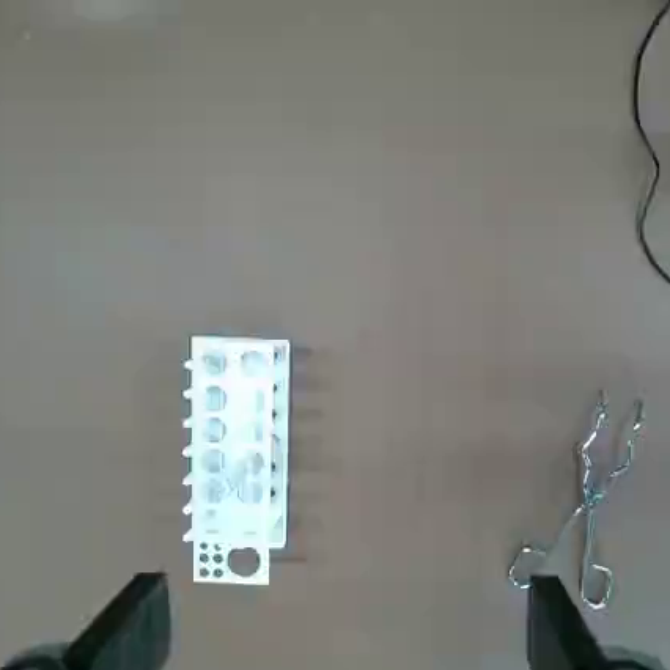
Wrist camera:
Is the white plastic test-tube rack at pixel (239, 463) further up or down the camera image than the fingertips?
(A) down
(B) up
(B) up
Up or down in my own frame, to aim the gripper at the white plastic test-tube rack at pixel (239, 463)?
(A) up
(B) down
(B) down
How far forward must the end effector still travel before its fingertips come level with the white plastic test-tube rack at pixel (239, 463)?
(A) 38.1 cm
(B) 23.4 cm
(A) 38.1 cm
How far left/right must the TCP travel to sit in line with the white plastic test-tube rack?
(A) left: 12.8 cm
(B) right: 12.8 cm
(A) left: 12.8 cm
